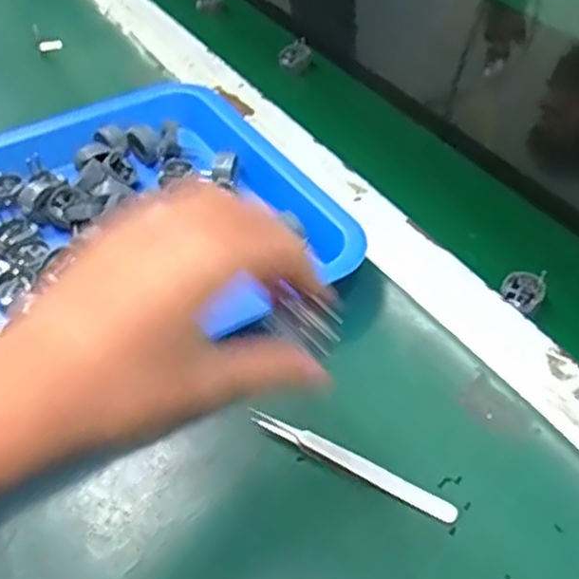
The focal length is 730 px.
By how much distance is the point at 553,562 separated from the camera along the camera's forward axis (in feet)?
1.063

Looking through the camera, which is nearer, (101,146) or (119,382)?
(119,382)

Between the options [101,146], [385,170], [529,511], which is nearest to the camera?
[529,511]

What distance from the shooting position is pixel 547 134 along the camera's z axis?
139.9 cm

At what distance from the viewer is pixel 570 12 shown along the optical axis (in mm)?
1268

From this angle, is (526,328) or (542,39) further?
(542,39)

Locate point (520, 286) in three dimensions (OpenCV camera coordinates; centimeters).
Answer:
(14.6, -0.2, 45.5)

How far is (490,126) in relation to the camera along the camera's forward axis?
139.7cm

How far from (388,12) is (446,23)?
0.151m

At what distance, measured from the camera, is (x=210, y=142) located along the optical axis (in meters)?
0.592

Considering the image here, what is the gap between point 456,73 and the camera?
1.509 m

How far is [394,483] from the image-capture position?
35.6 cm

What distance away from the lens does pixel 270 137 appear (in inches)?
23.05

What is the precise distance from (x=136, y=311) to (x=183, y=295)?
0.018 metres

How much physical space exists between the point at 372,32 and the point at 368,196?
2.959 feet

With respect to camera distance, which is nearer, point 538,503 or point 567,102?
point 538,503

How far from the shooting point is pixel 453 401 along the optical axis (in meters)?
0.387

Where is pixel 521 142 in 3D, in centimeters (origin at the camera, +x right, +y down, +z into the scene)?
(46.3, -29.3, 144.3)

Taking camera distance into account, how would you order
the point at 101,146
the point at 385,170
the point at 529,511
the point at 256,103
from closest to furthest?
the point at 529,511
the point at 101,146
the point at 256,103
the point at 385,170

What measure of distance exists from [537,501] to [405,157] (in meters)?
0.422

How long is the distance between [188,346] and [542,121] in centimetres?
128.7

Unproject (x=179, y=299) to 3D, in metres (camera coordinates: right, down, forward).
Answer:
(-0.040, 0.004, 0.271)

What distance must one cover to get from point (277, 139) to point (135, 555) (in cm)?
34.4
